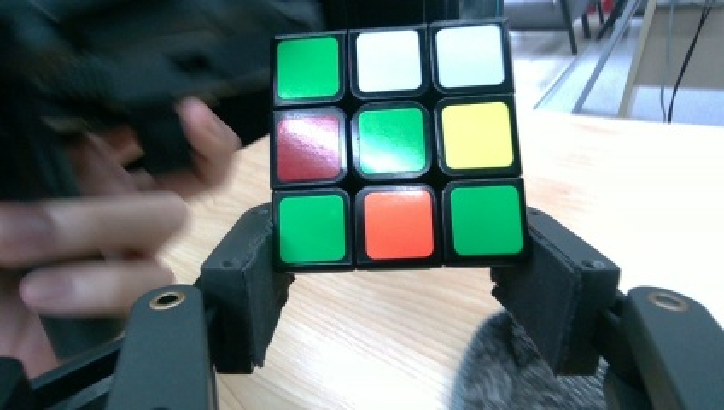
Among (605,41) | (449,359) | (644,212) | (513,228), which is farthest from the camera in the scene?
(605,41)

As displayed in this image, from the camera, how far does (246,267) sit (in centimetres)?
6.9

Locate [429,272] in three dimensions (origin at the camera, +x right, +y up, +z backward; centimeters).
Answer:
(5.1, -5.1, -27.7)

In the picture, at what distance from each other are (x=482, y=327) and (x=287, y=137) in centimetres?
16.4

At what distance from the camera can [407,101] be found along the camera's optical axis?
3.42 inches

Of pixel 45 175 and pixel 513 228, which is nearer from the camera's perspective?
pixel 513 228

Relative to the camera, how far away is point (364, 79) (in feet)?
0.290

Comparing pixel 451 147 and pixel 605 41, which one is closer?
pixel 451 147

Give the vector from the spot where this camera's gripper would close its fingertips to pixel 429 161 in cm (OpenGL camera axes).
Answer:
(0.7, 1.6, 2.7)

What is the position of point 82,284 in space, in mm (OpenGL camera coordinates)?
(-91, -26, -120)

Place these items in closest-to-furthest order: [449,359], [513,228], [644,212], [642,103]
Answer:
[513,228] → [449,359] → [644,212] → [642,103]

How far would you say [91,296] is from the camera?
0.121 m

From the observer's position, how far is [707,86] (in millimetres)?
1173

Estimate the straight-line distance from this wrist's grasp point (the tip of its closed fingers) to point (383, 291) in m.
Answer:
0.166

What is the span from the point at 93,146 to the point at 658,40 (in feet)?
5.188

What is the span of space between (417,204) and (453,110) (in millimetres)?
23

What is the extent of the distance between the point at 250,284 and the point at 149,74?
0.109m

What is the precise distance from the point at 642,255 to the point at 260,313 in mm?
288

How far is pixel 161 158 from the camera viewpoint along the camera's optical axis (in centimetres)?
15.3

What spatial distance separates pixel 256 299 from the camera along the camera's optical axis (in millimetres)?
74

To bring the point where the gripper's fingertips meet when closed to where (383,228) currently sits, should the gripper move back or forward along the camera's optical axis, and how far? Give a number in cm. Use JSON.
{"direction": "back", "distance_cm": 2.9}

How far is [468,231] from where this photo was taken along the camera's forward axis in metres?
0.082

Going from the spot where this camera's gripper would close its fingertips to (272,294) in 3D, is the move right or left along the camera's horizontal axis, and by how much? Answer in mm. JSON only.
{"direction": "left", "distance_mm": 29}

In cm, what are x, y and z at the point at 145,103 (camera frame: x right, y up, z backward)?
(-8.2, 3.9, -14.0)

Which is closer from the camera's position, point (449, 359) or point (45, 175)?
point (45, 175)

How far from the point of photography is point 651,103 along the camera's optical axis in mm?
1319

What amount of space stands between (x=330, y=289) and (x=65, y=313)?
0.174 m
